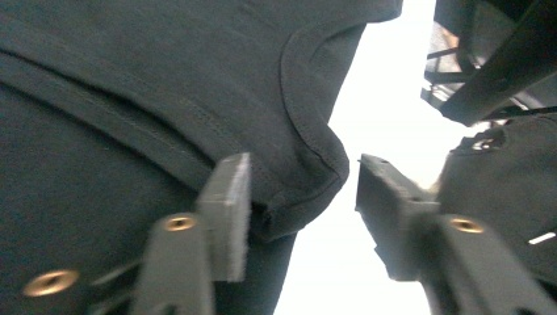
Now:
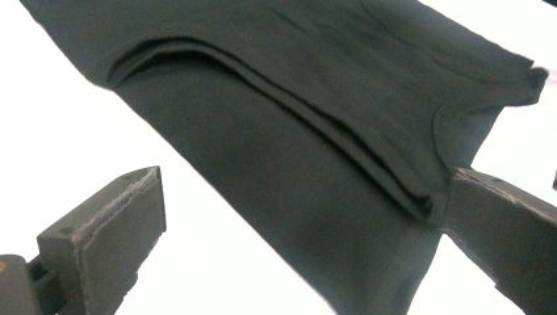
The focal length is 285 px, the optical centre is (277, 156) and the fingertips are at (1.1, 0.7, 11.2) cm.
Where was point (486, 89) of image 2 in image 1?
[346, 3]
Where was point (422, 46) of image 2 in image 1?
out of view
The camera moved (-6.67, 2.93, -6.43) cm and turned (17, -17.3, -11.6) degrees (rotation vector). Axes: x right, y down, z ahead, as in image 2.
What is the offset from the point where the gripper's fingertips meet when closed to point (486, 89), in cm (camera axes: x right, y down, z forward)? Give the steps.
In image 1: (346, 3)
Lens distortion: small
Corrected for the turn = (346, 3) rotated by (-17, 17.3, 11.6) degrees = (458, 112)
Parallax in x = 458 - 486 = -28 px
Pixels from centre = 458 - 277 = 181 px
Depth = (focal length × move right - pixels from centre × move ahead) / parallax = (285 × (-6.67) - 181 × (-6.43)) / (-28) = (-1900.95 - (-1163.83)) / (-28) = -737.12 / (-28) = 26.3 cm
Right of the camera ≈ 19.5 cm
Down from the camera ≈ -6.3 cm
Offset = (right, down, depth) - fingertips = (19.5, -6.3, 26.3) - (1.1, 0.7, 11.2) = (18.4, -7.0, 15.1) cm
Between the fingers? no
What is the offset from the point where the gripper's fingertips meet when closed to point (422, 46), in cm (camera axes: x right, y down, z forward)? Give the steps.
In image 1: out of view, so can't triangulate
Depth ≈ 28.9 cm
Right of the camera ≈ 14.9 cm
Down from the camera ≈ -11.3 cm
Offset = (right, down, depth) - fingertips = (14.9, -11.3, 28.9) - (1.1, 0.7, 11.2) = (13.8, -12.0, 17.7) cm
Between the fingers? no
